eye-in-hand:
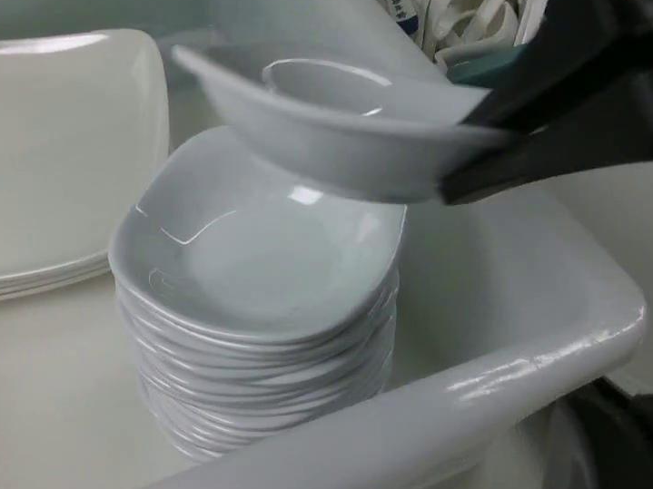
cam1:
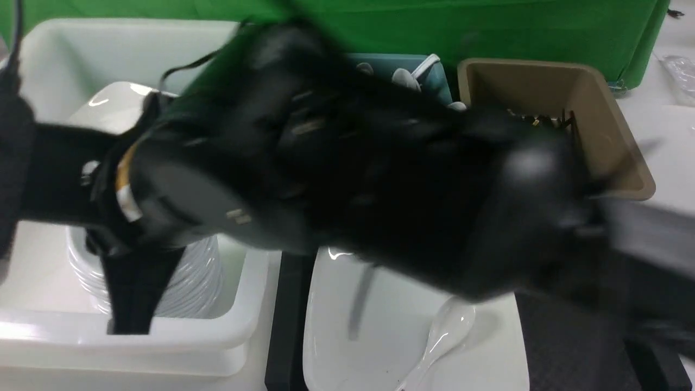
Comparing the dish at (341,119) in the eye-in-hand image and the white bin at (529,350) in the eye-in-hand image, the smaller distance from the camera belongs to the dish.
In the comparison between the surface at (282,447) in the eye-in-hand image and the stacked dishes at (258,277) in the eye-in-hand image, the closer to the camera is the surface at (282,447) in the eye-in-hand image.
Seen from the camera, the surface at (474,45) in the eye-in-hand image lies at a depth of 56.9 centimetres.
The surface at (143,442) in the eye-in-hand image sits 45.5 centimetres from the camera.
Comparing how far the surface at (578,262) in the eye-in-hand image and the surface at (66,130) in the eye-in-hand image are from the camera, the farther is the surface at (66,130) in the eye-in-hand image.
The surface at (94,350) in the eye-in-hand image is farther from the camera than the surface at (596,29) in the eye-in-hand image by 29.1 centimetres.
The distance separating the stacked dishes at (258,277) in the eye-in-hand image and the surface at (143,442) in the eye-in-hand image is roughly 14.6 centimetres.
